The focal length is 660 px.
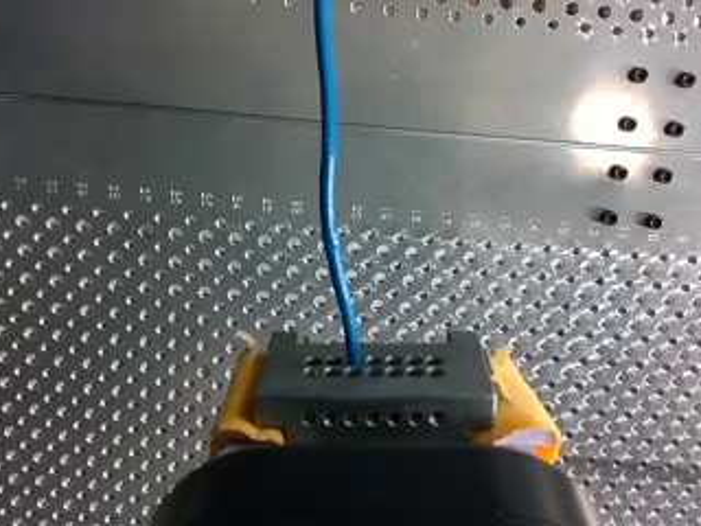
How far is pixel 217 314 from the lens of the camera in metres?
0.462

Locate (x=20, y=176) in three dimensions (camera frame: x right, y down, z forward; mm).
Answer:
(-214, -56, 436)

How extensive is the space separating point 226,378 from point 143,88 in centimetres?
20.4

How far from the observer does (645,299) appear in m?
0.456

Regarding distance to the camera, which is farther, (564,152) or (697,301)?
(697,301)

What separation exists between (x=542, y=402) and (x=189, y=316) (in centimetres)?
26.1

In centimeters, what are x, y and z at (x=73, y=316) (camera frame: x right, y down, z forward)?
(-19.3, 3.7, 46.3)

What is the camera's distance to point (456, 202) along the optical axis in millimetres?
438

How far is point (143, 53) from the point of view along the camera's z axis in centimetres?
41.4

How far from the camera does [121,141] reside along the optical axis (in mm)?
429

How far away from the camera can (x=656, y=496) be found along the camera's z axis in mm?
500

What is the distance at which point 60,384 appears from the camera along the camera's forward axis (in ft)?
1.582

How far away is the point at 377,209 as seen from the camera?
44.0 centimetres

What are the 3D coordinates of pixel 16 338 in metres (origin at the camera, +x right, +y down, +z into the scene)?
(-0.234, 0.053, 0.468)

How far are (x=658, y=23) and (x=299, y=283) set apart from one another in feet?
0.917

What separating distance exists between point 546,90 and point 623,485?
0.990ft

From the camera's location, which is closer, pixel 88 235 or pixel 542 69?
pixel 542 69

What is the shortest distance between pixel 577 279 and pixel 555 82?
0.133 meters

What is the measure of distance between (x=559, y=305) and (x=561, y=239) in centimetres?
4.7

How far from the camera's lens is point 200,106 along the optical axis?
422 millimetres

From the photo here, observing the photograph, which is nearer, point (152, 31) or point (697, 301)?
point (152, 31)
